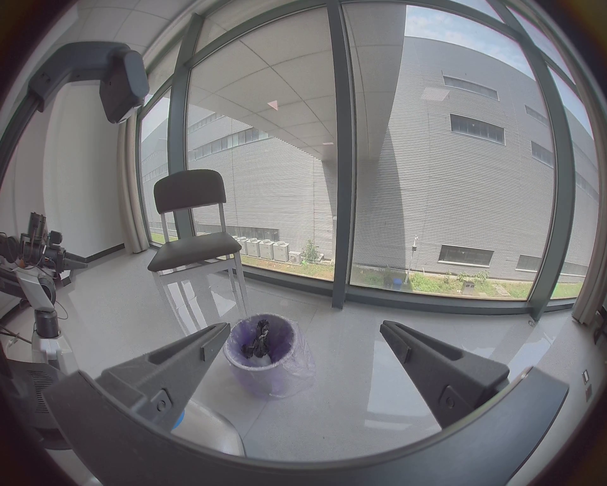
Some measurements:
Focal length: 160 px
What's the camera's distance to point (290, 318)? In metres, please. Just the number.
0.830
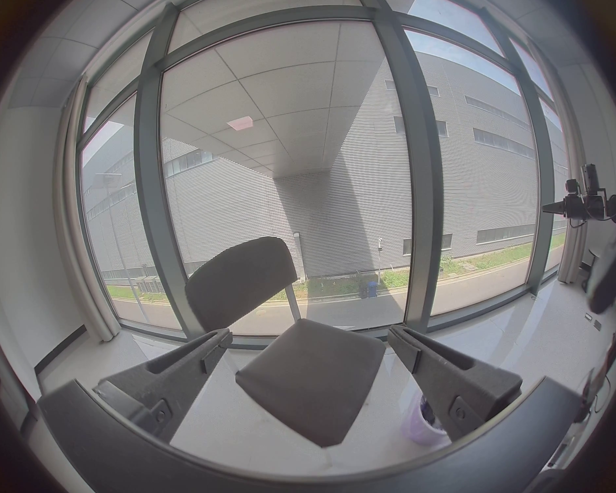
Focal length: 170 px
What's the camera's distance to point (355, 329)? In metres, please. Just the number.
1.018
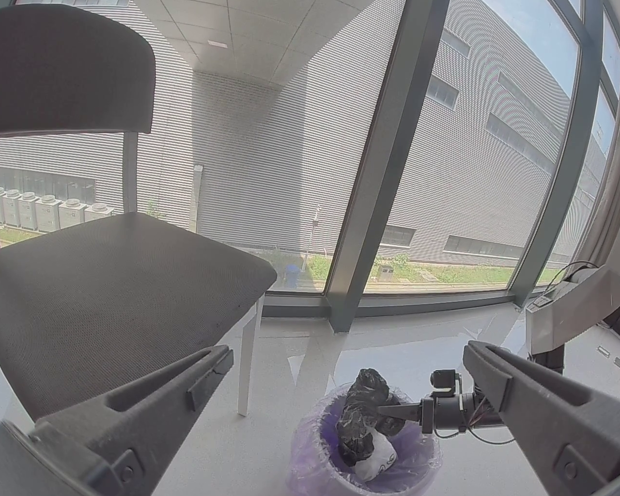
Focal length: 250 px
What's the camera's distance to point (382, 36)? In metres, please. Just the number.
0.651
